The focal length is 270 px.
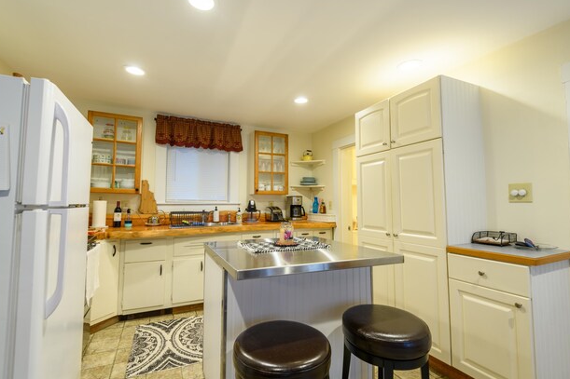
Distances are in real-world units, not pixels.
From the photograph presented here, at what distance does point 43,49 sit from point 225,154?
2153 mm

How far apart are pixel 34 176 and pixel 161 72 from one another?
1.83 meters

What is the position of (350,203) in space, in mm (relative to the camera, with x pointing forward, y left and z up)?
(3695, -906, -195)

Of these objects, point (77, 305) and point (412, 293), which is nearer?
point (77, 305)

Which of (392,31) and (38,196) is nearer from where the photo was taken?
(38,196)

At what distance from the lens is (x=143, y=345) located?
7.44 ft

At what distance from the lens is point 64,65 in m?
2.29

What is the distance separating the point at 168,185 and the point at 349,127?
2.53 meters

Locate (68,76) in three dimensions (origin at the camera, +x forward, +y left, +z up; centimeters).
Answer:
(249, 203, 106)

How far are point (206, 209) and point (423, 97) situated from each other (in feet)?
9.48

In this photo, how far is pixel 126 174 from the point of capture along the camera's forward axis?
3256 mm

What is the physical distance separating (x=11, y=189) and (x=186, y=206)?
2.73 metres

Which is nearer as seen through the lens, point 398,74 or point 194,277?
point 398,74

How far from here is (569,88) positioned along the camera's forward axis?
166 centimetres

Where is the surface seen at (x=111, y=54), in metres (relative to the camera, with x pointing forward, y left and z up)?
(2.11, 1.38, 1.07)

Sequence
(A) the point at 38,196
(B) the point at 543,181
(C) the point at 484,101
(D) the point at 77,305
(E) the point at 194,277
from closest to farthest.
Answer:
(A) the point at 38,196 → (D) the point at 77,305 → (B) the point at 543,181 → (C) the point at 484,101 → (E) the point at 194,277

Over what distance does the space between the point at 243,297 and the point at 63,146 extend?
1.03m

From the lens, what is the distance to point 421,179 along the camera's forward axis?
203cm

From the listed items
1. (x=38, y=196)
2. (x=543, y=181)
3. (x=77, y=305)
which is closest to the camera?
(x=38, y=196)

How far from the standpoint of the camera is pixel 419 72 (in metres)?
2.39

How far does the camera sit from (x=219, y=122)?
377 cm

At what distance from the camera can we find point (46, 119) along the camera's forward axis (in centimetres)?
93

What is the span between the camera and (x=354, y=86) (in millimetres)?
2681
